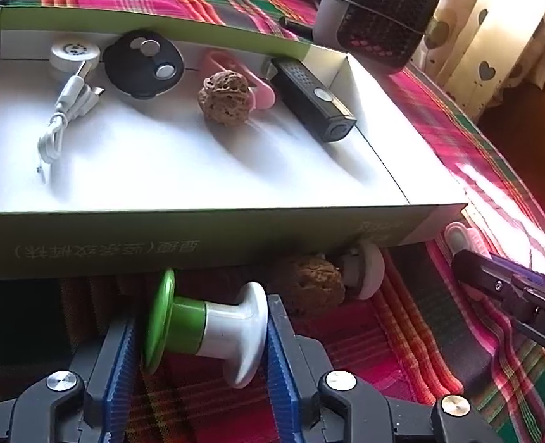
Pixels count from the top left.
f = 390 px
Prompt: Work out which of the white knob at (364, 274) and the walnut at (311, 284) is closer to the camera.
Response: The walnut.

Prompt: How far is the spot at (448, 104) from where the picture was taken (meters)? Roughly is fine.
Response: 0.46 meters.

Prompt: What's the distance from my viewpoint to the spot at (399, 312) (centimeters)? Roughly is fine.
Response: 18 centimeters.

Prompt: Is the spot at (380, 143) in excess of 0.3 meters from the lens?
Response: No.

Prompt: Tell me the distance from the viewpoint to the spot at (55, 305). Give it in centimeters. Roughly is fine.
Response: 11 centimeters.

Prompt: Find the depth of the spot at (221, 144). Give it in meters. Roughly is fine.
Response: 0.20 meters.

